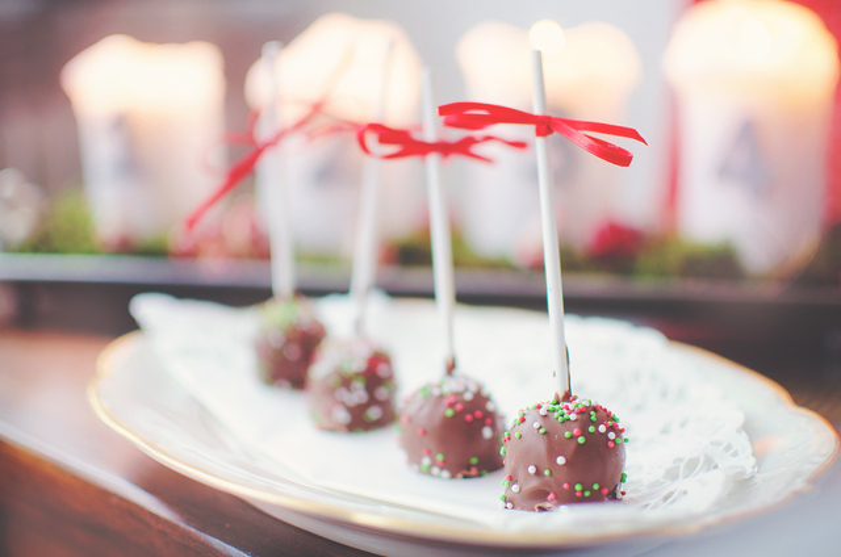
### Farther one, the glazed chocolate ball at (x=563, y=456) or the ribbon tail at (x=225, y=185)?
The ribbon tail lies farther out.

### Give me the range from the camera to the red ribbon at (x=543, y=126).
Maybe 233 mm.

### Which one is more distant from the lens: the spot at pixel (x=719, y=172) or the spot at pixel (x=515, y=181)?
That's the spot at pixel (x=515, y=181).

### Could you check if the spot at pixel (x=828, y=4) is closer to the camera than 800 mm? Reply YES or NO.
YES.

### Does the spot at pixel (x=322, y=193) fall at a range of less than 700 mm from the camera? Reply YES or NO.
YES.

### what's the real distance the ribbon tail at (x=225, y=185) to the glazed chocolate ball at (x=563, y=456)
About 206 mm, straight-line.

